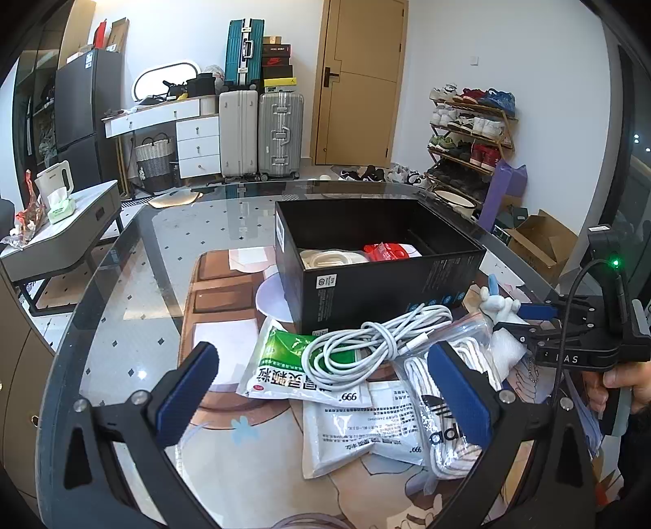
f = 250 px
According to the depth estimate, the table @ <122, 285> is 228 mm from the camera.
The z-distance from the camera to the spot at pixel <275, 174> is 1913 mm.
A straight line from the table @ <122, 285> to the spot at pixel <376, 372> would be 293 mm long.
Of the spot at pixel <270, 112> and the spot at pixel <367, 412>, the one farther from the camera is the spot at pixel <270, 112>.
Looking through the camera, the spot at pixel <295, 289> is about 181 mm away.
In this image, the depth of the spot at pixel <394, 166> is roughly 2509 mm.
